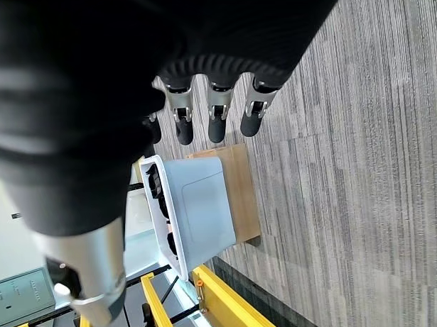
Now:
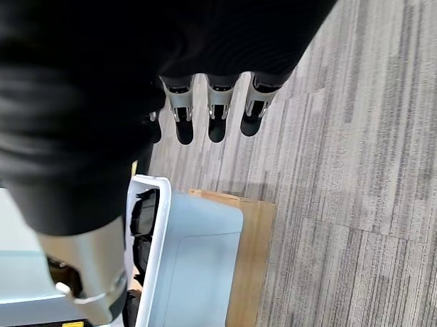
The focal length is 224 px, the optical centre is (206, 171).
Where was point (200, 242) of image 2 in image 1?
[195, 186]
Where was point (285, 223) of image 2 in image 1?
[254, 154]
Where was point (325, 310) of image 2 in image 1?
[291, 198]
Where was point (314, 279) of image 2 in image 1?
[280, 183]
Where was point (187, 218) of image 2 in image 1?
[180, 175]
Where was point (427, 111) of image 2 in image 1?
hidden
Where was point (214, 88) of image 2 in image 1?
on the gripper
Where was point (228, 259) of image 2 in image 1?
[220, 191]
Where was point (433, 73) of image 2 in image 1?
hidden
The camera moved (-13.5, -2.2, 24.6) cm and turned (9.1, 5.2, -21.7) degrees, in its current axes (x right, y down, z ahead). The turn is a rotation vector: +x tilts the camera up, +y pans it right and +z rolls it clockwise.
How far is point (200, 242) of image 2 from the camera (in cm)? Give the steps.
Match in image 1: (195, 186)
Lens distortion: small
Without the rotation = (195, 186) rotated by (-9.1, -5.2, 21.7) degrees = (163, 213)
Parallax in x = 163 − 200 = -37 px
Pixels from centre = 163 − 206 = -43 px
Depth = (focal length × move right − pixels from centre × move ahead) ÷ parallax = (224 × (-13.5) − (-43) × 24.6) ÷ (-37) = (-3024 − (-1057.8)) ÷ (-37) = -1966.2 ÷ (-37) = 53.1 cm
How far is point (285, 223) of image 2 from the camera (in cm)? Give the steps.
Match in image 1: (254, 154)
Lens distortion: small
Without the rotation = (254, 154) rotated by (-9.1, -5.2, 21.7) degrees = (230, 204)
Parallax in x = 230 − 285 = -55 px
Pixels from centre = 230 − 206 = 24 px
Depth = (focal length × move right − pixels from centre × move ahead) ÷ parallax = (224 × (-13.5) − 24 × 24.6) ÷ (-55) = (-3024 − 590.4) ÷ (-55) = -3614.4 ÷ (-55) = 65.7 cm
